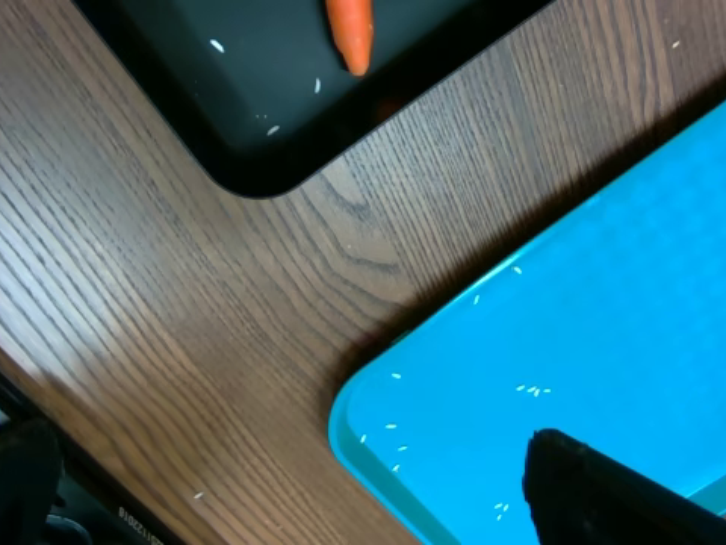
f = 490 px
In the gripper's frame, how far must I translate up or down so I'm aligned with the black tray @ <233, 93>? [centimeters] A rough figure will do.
The up/down offset of the black tray @ <233, 93> from the tool axis, in the gripper's own frame, is 5 cm up.

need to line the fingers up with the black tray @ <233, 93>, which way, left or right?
Compared with the jaws, the black tray @ <233, 93> is off to the left.

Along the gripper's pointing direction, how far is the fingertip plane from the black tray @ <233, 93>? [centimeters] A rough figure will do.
The axial distance from the jaws to the black tray @ <233, 93> is 15 cm.

